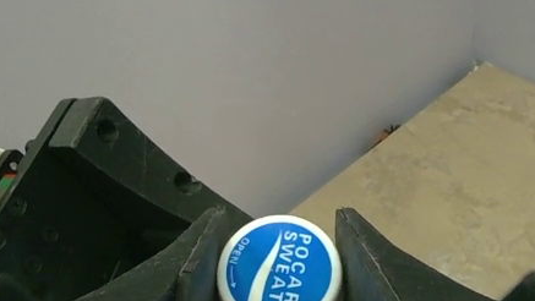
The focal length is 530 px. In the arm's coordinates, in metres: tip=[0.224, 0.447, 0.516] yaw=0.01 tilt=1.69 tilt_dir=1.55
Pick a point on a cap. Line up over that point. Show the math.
Cap: at (278, 282)
Going straight down, the gripper lands: below the image
Offset right in the image ≈ 0.002 m
Offset up in the image ≈ -0.024 m (measured parallel to the ground, though from here the point appears above the landing spot)
Image right, in the arm's axes = (cos(yaw), sin(yaw)) = (cos(0.01), sin(0.01)) = (1.000, 0.010)
Image up, in the arm's axes = (-sin(yaw), cos(yaw)) = (-0.010, 1.000)
Move = offset right × image right + offset up × image up = 0.002 × (1.000, 0.010) + (-0.024) × (-0.010, 1.000) = (0.002, -0.024) m
Target = tip + move = (0.224, 0.447) + (0.002, -0.024) = (0.226, 0.423) m
Length of the move = √(0.002² + (-0.024)²) = 0.024 m
Lined up to begin with (within 0.02 m)? 0.024 ≥ 0.02, so no
